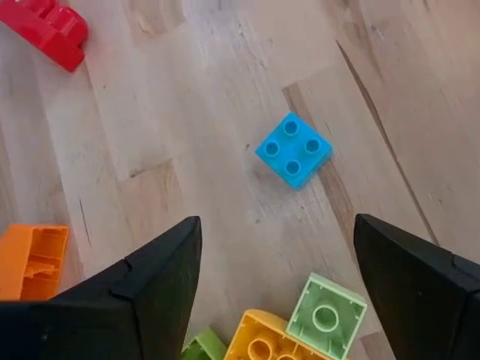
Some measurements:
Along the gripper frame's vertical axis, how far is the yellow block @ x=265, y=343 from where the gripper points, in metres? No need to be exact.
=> 0.09 down
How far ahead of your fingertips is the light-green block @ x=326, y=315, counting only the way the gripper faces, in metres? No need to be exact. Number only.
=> 0.04
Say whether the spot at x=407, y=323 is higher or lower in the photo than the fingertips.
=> Lower
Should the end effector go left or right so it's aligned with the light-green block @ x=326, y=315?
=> right
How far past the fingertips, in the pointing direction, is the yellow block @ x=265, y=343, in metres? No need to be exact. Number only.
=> 0.04
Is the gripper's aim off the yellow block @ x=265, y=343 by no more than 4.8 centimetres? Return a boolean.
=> False
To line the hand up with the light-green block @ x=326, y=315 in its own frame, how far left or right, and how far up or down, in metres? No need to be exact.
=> 0.03 right / 0.07 down
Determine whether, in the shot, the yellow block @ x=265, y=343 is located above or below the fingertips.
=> Below
